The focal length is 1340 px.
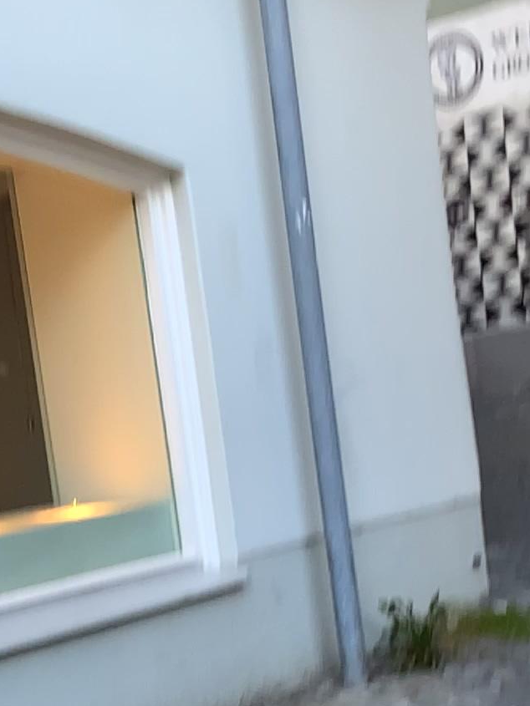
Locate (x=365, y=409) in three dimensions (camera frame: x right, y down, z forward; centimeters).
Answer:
(32, 18, 429)

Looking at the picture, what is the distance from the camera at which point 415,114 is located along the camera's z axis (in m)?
4.67

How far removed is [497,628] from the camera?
3706 millimetres

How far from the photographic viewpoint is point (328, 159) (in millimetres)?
4245

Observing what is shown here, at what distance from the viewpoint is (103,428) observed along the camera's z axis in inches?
157

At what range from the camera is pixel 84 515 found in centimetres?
377

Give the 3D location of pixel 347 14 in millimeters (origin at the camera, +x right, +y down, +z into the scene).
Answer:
(257, -1067, 4440)

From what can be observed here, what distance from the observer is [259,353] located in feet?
13.0

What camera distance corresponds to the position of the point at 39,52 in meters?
3.48

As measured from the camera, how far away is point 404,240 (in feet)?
14.8

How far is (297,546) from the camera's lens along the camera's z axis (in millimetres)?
3957
